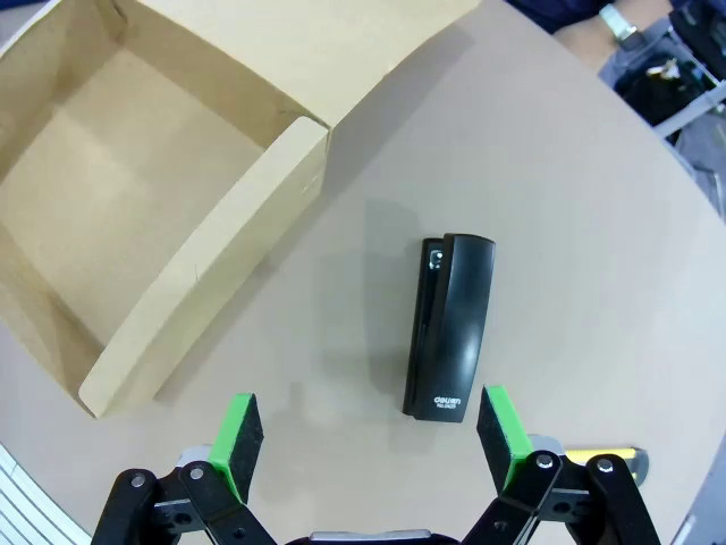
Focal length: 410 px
In this photo, of the black stapler at (452, 329) and the point at (700, 335), the more distant one is the point at (700, 335).
The point at (649, 375) is at a depth of 0.295 meters.
Looking through the camera, the point at (526, 195) is about 0.298 meters away.
The distance between the lens and the point at (674, 315) is 0.309 meters.
Measured from the camera, the farther of the point at (146, 166) and the point at (690, 359) is the point at (690, 359).
The z-distance from the camera to the point at (360, 323) is 0.265 meters.
